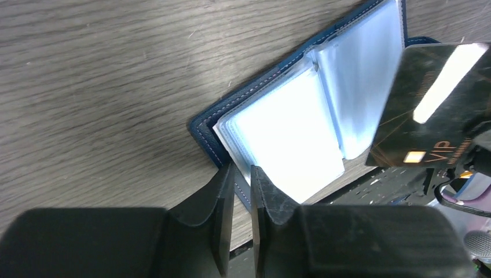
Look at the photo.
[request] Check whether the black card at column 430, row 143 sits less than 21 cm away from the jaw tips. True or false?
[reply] true
